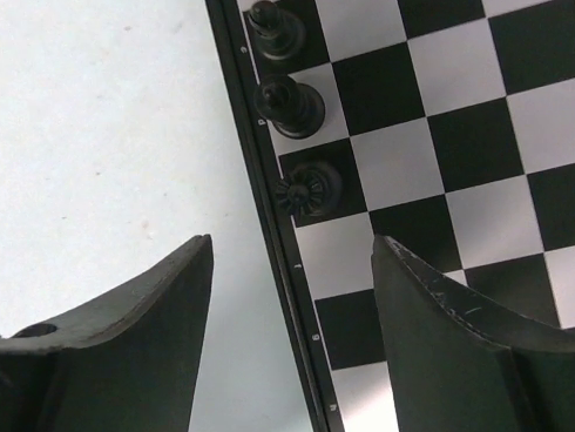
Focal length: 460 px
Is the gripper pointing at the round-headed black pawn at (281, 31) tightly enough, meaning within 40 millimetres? yes
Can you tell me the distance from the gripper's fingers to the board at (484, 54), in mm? 126 millimetres
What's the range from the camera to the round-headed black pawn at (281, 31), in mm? 190 millimetres
